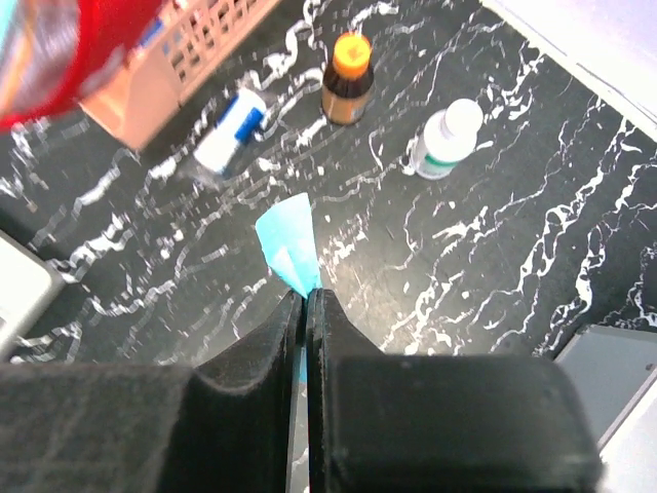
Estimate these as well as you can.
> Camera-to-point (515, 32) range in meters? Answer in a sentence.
That's 0.426 m.
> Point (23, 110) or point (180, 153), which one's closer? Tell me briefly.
Closer: point (23, 110)
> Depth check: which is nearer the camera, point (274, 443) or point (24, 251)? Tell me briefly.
Point (274, 443), I think.
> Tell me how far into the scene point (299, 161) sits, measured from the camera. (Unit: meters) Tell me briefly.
Close to 0.405 m.
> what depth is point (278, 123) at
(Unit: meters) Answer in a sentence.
It's roughly 0.408 m from the lens.
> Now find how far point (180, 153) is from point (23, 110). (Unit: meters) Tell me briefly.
0.201 m
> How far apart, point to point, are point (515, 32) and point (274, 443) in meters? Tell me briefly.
~0.491 m
